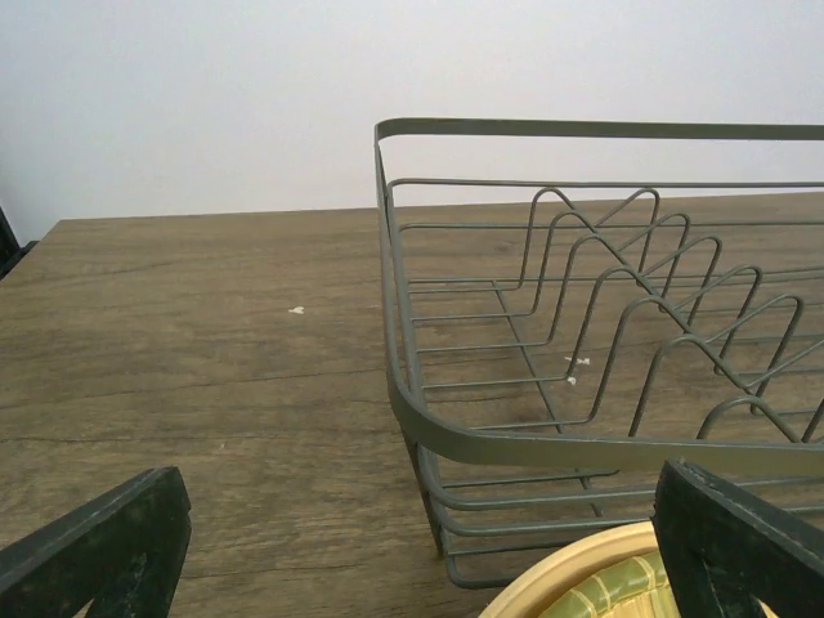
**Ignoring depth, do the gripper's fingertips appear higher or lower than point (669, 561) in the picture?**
higher

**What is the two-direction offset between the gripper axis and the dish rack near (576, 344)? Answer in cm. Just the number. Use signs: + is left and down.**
-10.0, 8.1

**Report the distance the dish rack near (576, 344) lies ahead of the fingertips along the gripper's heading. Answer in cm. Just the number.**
21.0

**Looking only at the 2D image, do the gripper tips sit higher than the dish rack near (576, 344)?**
no

